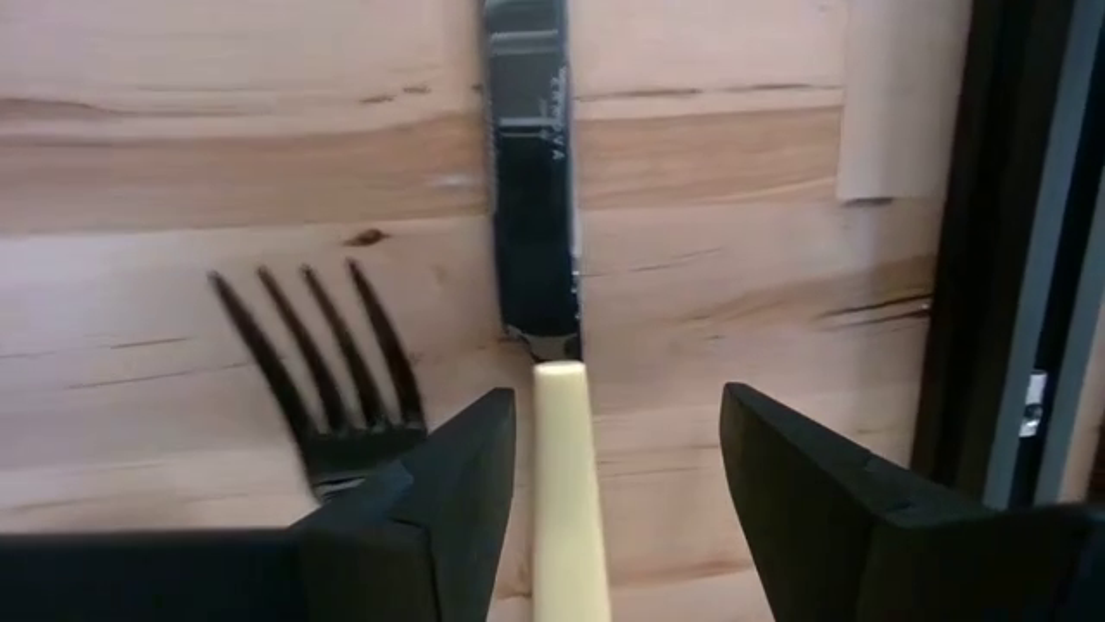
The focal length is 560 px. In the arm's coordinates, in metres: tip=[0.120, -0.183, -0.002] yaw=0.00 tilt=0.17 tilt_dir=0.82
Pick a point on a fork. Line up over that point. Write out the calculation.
Fork: at (323, 372)
Going straight down, the gripper lands at: (614, 402)
Offset right in the image ≈ -0.055 m
Offset up in the image ≈ 0.009 m
Image right, in the arm's axes = (cos(yaw), sin(yaw)) = (cos(0.00), sin(0.00)) = (1.000, 0.000)
Image up, in the arm's axes = (-sin(yaw), cos(yaw)) = (0.000, 1.000)
Move = offset right × image right + offset up × image up = -0.055 × (1.000, 0.000) + 0.009 × (0.000, 1.000) = (-0.055, 0.009) m
New position = tip + move = (0.120, -0.183) + (-0.055, 0.009) = (0.065, -0.174) m
Length of the move = √((-0.055)² + 0.009²) = 0.056 m
Lined up already (within 0.02 m)? 0.056 ≥ 0.02, so no
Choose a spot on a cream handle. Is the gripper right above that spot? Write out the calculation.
Cream handle: at (565, 493)
Going straight down, the gripper lands at: (614, 402)
Offset right in the image ≈ -0.010 m
Offset up in the image ≈ -0.018 m
Image right, in the arm's axes = (cos(yaw), sin(yaw)) = (cos(0.00), sin(0.00)) = (1.000, 0.000)
Image up, in the arm's axes = (-sin(yaw), cos(yaw)) = (0.000, 1.000)
Move = offset right × image right + offset up × image up = -0.010 × (1.000, 0.000) + (-0.018) × (0.000, 1.000) = (-0.010, -0.018) m
New position = tip + move = (0.120, -0.183) + (-0.010, -0.018) = (0.110, -0.201) m
Length of the move = √((-0.010)² + (-0.018)²) = 0.021 m
Lined up (within 0.02 m)? 0.021 ≥ 0.02, so no
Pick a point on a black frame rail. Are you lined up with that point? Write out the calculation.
Black frame rail: at (1019, 260)
Going straight down, the gripper lands at: (614, 402)
Offset right in the image ≈ 0.075 m
Offset up in the image ≈ 0.029 m
Image right, in the arm's axes = (cos(yaw), sin(yaw)) = (cos(0.00), sin(0.00)) = (1.000, 0.000)
Image up, in the arm's axes = (-sin(yaw), cos(yaw)) = (0.000, 1.000)
Move = offset right × image right + offset up × image up = 0.075 × (1.000, 0.000) + 0.029 × (0.000, 1.000) = (0.075, 0.029) m
New position = tip + move = (0.120, -0.183) + (0.075, 0.029) = (0.195, -0.154) m
Length of the move = √(0.075² + 0.029²) = 0.080 m
Lined up (within 0.02 m)? 0.080 ≥ 0.02, so no
